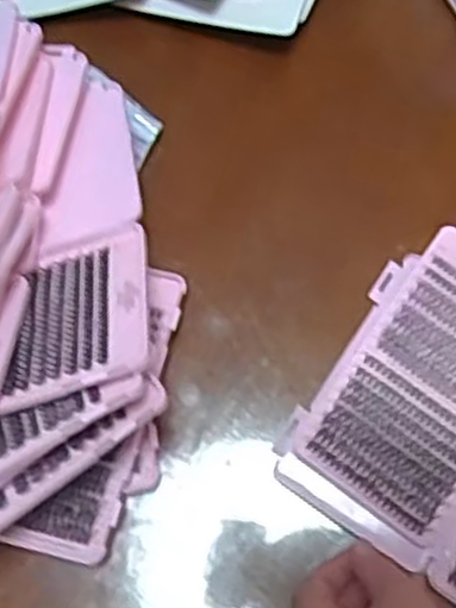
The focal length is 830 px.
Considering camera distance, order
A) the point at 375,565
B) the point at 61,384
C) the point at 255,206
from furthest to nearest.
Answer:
1. the point at 255,206
2. the point at 375,565
3. the point at 61,384

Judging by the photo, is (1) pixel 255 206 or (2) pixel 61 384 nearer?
(2) pixel 61 384

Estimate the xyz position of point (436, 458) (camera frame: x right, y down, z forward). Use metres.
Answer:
(0.129, 0.094, 0.521)

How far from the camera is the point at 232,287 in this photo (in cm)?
58.7

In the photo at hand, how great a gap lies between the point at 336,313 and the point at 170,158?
0.170m

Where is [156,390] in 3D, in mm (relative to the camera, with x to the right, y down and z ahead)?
(-39, 47, 474)

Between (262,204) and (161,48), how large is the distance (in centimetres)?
15.3

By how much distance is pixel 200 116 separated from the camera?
2.079 ft

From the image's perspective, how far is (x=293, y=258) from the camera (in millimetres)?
601

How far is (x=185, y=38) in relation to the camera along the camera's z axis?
641 millimetres

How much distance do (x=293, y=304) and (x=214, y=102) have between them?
0.175 metres

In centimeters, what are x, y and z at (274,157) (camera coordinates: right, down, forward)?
(3.6, -11.4, 63.4)

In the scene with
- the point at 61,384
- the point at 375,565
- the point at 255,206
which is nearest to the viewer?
the point at 61,384

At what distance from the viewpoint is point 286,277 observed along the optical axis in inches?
23.25

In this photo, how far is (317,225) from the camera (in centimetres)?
61.5

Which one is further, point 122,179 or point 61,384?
point 122,179

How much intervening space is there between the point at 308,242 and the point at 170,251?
0.332 ft

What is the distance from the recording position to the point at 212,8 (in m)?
0.617

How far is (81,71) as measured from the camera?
1.801 feet

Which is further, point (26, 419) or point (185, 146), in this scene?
point (185, 146)

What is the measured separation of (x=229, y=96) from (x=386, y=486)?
0.312m

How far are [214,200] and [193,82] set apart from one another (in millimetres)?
101

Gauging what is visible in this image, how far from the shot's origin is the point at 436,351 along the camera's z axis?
0.530 meters
